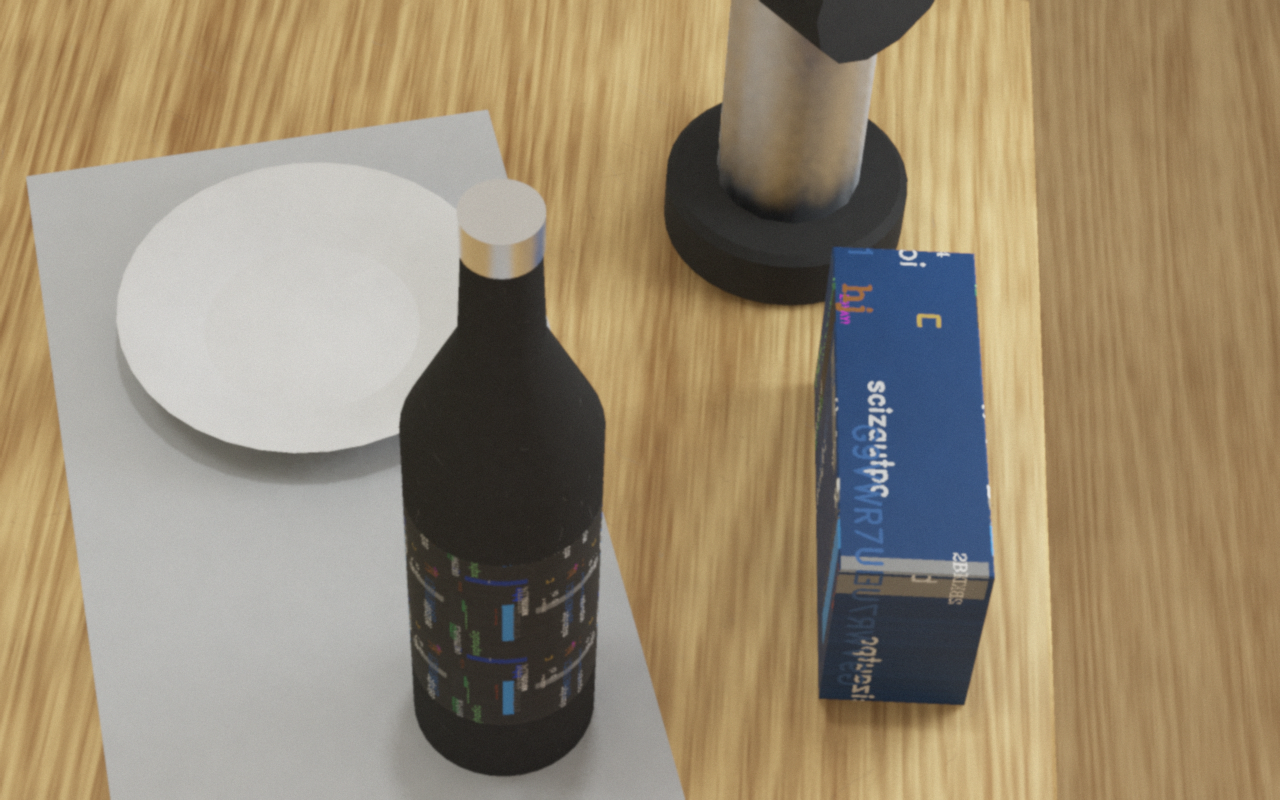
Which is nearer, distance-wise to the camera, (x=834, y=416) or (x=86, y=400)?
(x=834, y=416)

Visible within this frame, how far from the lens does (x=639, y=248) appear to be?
4.265ft

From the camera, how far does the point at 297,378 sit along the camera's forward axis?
1236 mm

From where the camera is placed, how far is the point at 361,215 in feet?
4.230

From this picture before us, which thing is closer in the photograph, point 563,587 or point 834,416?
point 563,587

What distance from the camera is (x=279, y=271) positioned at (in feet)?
4.186

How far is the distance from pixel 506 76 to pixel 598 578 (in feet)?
1.295

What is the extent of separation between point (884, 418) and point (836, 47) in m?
0.161

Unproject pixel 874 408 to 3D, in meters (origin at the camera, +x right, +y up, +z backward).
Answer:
(0.097, -0.004, -1.121)

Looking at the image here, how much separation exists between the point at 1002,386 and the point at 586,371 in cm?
19.3

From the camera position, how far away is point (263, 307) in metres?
1.261

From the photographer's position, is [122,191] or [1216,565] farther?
[1216,565]

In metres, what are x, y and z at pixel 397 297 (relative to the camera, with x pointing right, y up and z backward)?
(-0.114, 0.048, -1.268)

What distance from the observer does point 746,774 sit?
111.9 cm

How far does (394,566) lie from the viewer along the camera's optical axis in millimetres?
1177

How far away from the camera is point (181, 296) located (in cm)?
125.6

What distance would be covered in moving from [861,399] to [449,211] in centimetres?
25.5
